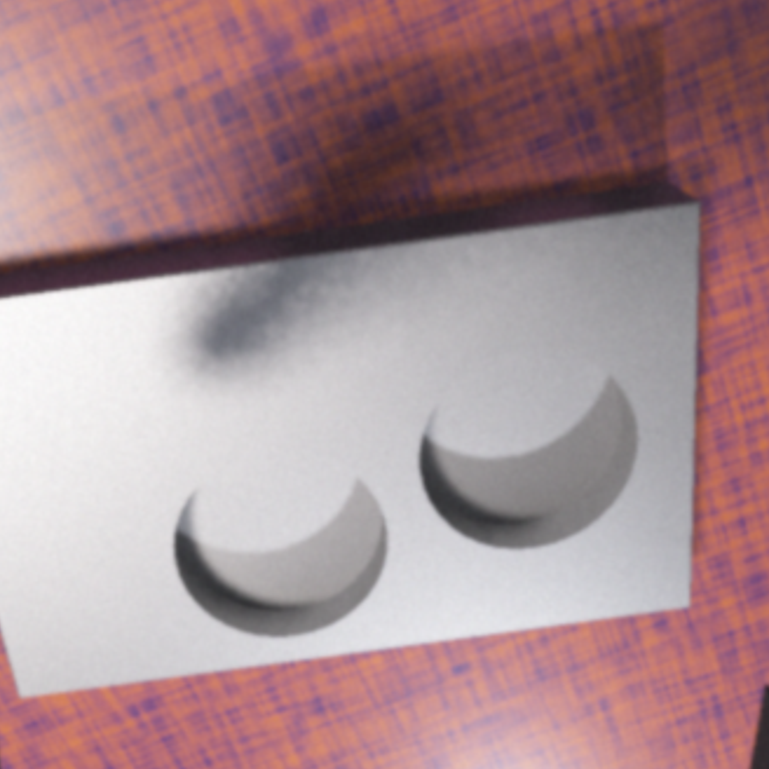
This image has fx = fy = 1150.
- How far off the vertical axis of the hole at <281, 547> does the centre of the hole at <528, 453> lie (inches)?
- 2 in.
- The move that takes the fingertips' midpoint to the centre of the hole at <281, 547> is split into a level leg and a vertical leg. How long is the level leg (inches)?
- 1 in.
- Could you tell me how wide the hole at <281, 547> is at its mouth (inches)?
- 2 in.
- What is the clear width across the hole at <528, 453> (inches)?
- 2 in.
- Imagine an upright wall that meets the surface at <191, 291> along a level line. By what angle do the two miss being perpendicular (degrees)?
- 0°.
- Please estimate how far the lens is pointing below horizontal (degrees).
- 67°.
